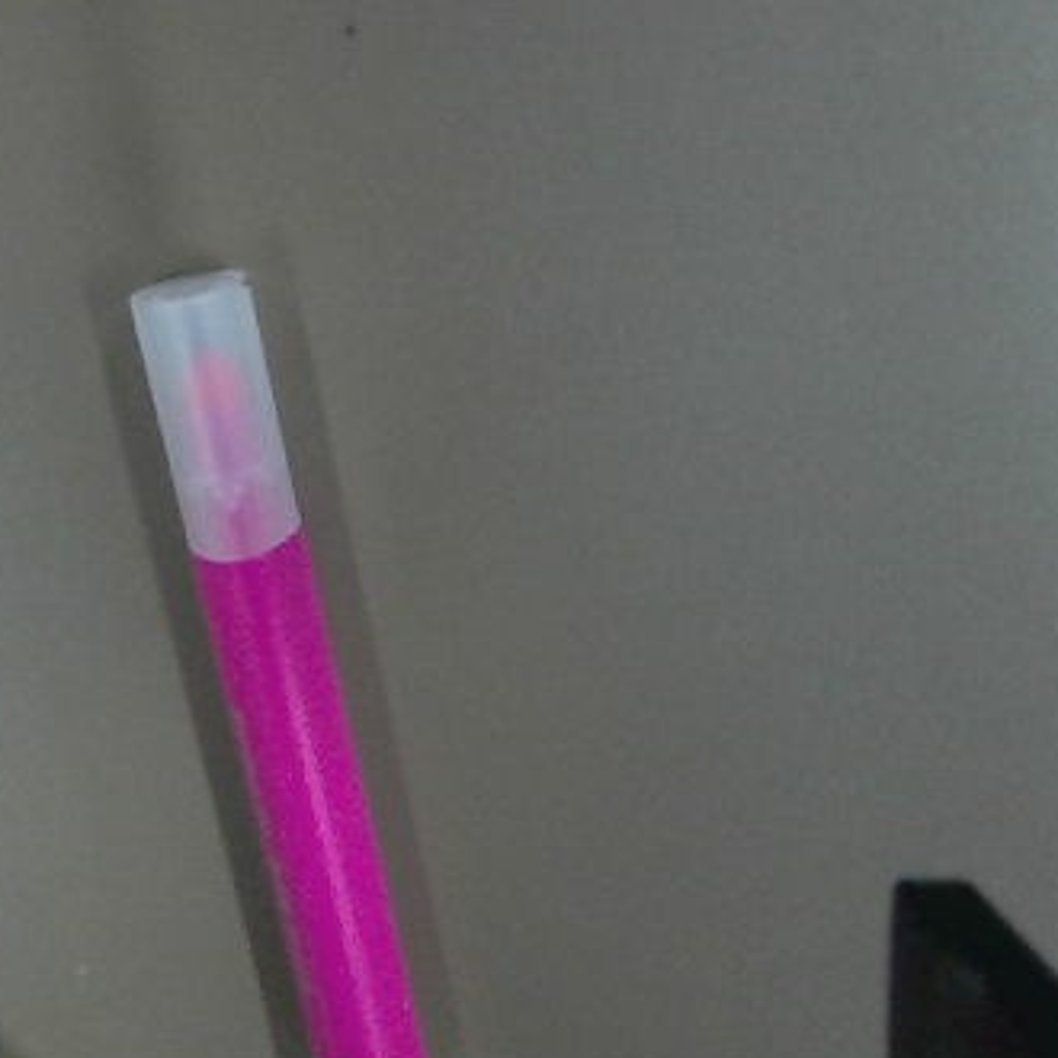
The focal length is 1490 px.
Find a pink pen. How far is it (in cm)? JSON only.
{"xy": [200, 338], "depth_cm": 18.3}
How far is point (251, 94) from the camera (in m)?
0.178
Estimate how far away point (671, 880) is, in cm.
21.1
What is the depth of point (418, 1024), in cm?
21.7
